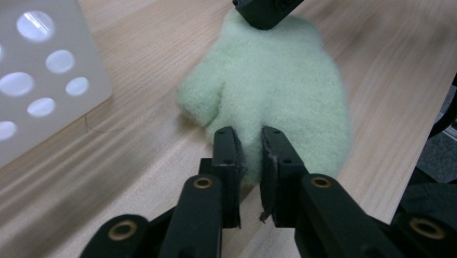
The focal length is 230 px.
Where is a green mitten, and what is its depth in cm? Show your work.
Pixel: (264, 82)
Edges: (178, 103), (343, 87)
Size in the image = sqrt((343 - 178)^2 + (103 - 87)^2) = 166 px
Real size ≈ 7.3 cm
Depth = focal length * real size / size in the image = 230 * 7.3 / 166 = 10.1 cm
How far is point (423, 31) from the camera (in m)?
0.187
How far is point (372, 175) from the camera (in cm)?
12.4
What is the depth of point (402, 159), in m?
0.131
